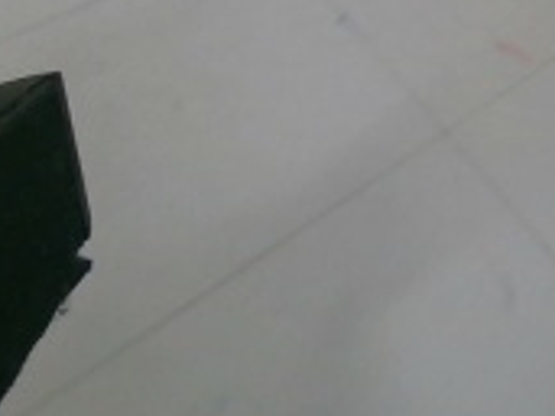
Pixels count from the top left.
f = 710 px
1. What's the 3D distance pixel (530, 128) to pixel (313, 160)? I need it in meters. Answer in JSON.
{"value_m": 0.071}
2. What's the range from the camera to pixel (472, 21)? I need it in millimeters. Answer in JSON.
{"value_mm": 227}
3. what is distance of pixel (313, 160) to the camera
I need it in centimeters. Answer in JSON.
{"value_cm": 20.2}
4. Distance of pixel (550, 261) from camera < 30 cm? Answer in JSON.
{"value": true}
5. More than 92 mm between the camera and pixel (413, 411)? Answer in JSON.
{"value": true}
